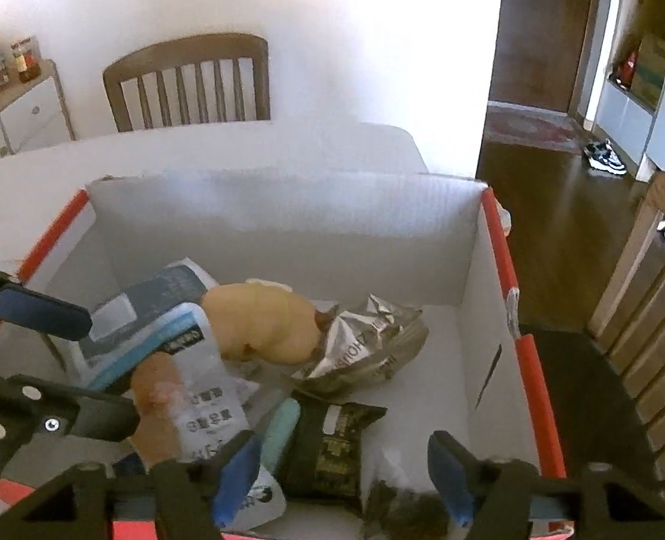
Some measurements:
<question>Does the camera see the point at <624, 189> from a shorter distance than the point at <38, 308>?
(A) Yes
(B) No</question>
<answer>B</answer>
<question>Next, the distance between the point at <625, 161> and the point at <489, 392>.
(A) 575 cm
(B) 264 cm</question>
<answer>B</answer>
<question>Which is the closer of the two, the point at <235, 108> or the point at <489, 392>?
(A) the point at <235, 108>
(B) the point at <489, 392></question>
<answer>B</answer>
<question>Of the two, the point at <625, 161> and the point at <280, 59>, which is closest to the camera?
(A) the point at <625, 161>
(B) the point at <280, 59></question>
<answer>B</answer>
